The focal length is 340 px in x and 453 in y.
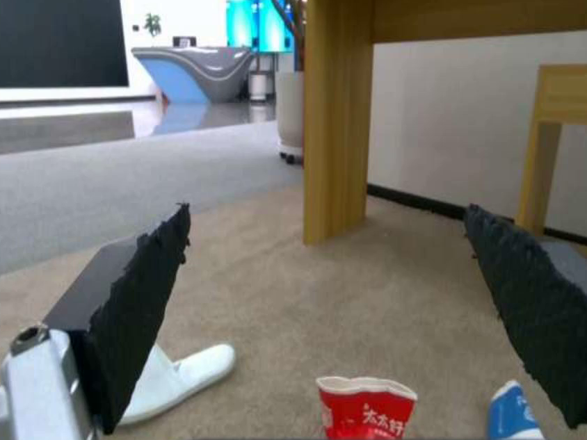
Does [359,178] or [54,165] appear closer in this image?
[359,178]

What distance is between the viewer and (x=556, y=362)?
0.09m

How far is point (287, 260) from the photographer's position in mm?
1172

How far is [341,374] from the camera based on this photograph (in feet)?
2.39

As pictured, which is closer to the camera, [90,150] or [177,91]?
[90,150]

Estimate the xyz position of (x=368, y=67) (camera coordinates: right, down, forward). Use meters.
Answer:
(0.297, -0.451, 1.326)

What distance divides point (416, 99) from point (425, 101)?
0.04 metres

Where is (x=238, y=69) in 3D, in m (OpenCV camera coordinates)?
(-1.124, -2.350, 7.092)

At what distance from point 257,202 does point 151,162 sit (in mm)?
1206

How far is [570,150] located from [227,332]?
4.100 ft

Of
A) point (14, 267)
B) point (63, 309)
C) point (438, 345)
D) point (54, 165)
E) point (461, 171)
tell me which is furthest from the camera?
point (54, 165)

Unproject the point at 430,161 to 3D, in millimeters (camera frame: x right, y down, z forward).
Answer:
(625, -199, 1519)

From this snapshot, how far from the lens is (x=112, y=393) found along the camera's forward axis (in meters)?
0.07

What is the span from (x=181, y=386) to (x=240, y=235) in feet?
2.29

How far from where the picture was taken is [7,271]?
111.7 cm

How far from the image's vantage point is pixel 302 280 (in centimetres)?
105.4

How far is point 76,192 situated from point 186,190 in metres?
0.58

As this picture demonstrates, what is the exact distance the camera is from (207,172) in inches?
87.17

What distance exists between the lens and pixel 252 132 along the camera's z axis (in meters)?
3.69

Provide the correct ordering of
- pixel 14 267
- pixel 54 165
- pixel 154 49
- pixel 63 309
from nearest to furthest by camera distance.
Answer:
pixel 63 309, pixel 14 267, pixel 54 165, pixel 154 49

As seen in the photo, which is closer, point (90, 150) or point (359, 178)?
point (359, 178)

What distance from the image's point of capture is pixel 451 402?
2.160ft

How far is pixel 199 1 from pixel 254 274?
281.32 inches
